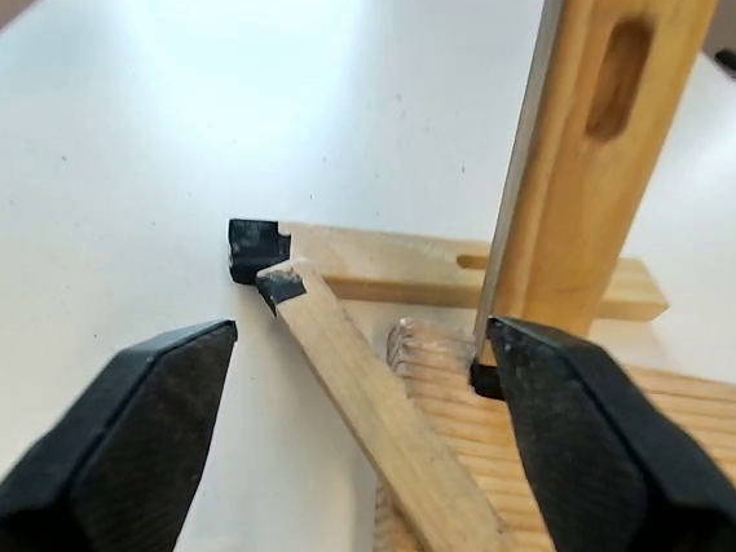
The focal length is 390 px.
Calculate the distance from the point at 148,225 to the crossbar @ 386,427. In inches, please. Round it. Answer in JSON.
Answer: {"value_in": 6}
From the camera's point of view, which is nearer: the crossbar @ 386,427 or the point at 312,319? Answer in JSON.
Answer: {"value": "crossbar @ 386,427"}
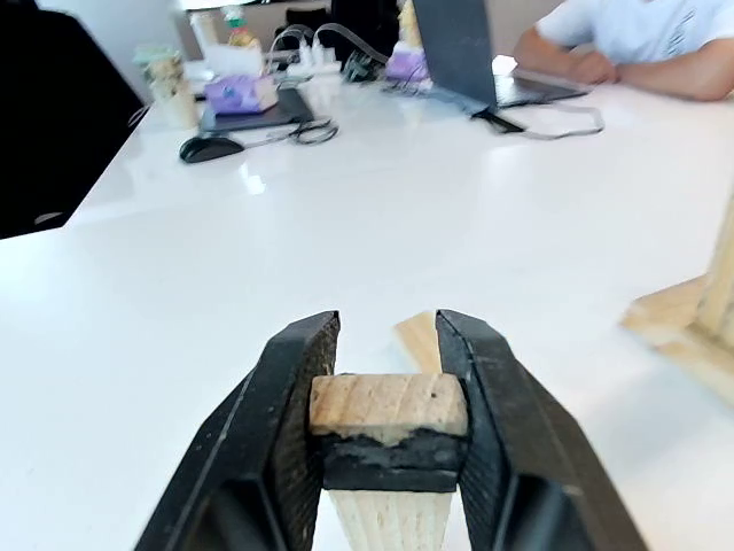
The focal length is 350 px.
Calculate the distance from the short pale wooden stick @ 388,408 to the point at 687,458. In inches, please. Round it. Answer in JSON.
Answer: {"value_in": 8}
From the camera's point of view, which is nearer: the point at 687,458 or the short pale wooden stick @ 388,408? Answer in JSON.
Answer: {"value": "short pale wooden stick @ 388,408"}
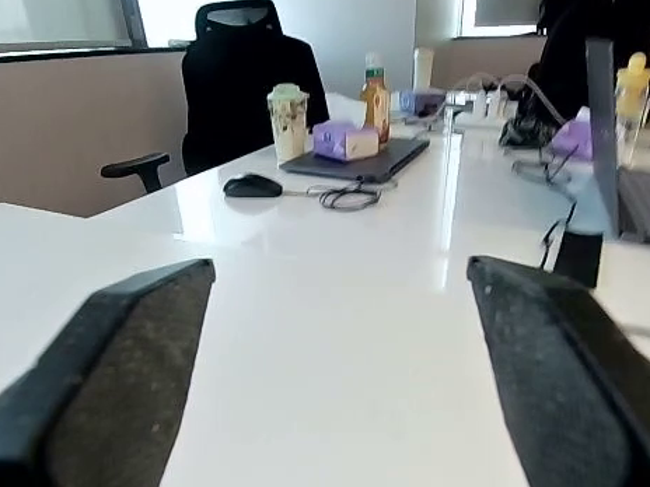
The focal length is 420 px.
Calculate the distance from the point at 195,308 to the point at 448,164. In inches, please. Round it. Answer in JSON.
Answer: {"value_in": 35}
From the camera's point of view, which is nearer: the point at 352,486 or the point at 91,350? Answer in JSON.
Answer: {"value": "point at 91,350"}
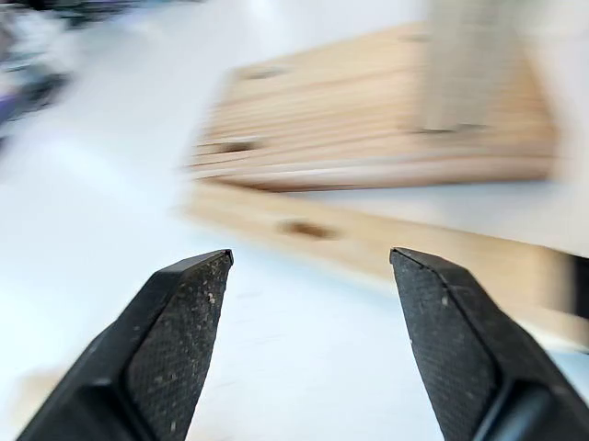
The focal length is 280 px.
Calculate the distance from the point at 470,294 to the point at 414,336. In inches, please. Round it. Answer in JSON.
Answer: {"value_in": 1}
